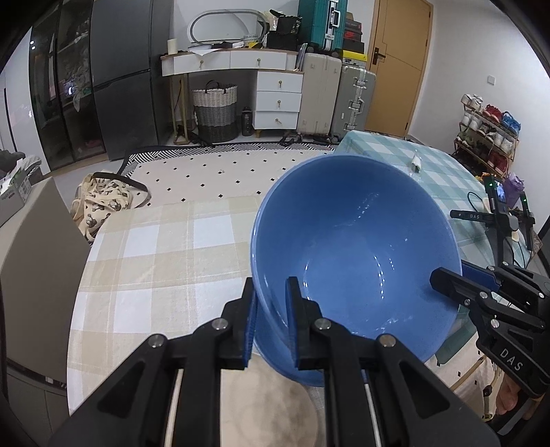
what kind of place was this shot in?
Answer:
It's an indoor room that looks like part of a home, with white walls and a wooden door.
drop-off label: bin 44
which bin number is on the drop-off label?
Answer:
The drop-off label says bin 44.
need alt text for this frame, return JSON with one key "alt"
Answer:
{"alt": "Wrist camera view of black gripper fingers in front of a tilted blue bowl, with a second gripper at the right and a room behind"}
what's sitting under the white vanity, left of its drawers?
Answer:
A dark woven basket is under the vanity, next to the drawers.
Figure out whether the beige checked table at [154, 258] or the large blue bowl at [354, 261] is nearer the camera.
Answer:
The large blue bowl.
